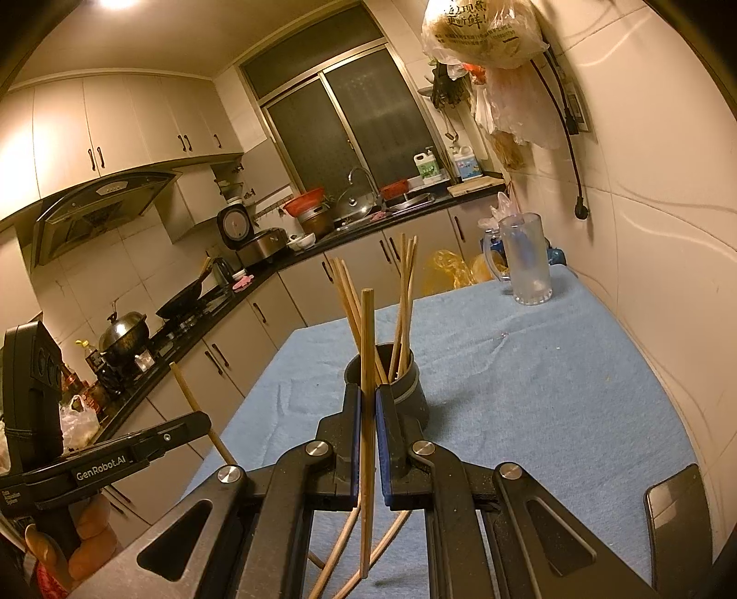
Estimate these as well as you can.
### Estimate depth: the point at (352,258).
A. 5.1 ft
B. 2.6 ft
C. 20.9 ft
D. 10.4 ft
A. 5.1 ft

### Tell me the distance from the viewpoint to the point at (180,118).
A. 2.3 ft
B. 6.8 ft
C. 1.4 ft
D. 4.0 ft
D. 4.0 ft

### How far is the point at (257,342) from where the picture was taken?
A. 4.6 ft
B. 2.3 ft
A. 4.6 ft

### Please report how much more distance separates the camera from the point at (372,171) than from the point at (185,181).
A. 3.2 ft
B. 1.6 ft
B. 1.6 ft

